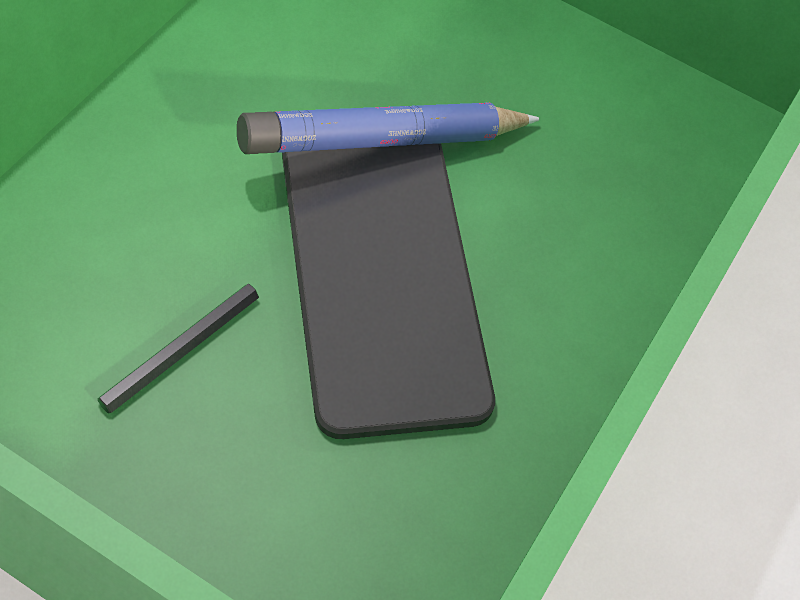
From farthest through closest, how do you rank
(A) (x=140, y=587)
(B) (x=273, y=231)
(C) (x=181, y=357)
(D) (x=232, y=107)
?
1. (D) (x=232, y=107)
2. (B) (x=273, y=231)
3. (C) (x=181, y=357)
4. (A) (x=140, y=587)

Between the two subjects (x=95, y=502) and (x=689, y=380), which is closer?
(x=95, y=502)

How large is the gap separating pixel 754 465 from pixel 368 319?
17.2 centimetres

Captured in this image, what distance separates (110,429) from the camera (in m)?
0.461

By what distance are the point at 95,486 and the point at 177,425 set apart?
0.039 metres

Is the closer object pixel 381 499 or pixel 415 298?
pixel 381 499

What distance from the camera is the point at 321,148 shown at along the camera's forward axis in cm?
51.1

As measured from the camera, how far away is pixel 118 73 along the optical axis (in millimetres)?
556

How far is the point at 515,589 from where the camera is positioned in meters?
0.324

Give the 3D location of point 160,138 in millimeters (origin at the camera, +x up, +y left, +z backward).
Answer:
(75, 111, -539)

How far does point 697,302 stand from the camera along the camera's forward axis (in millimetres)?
381

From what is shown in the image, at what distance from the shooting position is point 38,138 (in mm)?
529

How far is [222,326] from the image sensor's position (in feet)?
1.610

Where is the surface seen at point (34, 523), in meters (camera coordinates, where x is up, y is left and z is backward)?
(-0.065, 0.106, -0.336)

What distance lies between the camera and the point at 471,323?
49.5cm

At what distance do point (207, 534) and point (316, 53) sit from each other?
0.251 meters

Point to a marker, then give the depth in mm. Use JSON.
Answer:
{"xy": [374, 127], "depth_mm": 515}

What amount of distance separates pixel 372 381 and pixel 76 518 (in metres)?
0.175
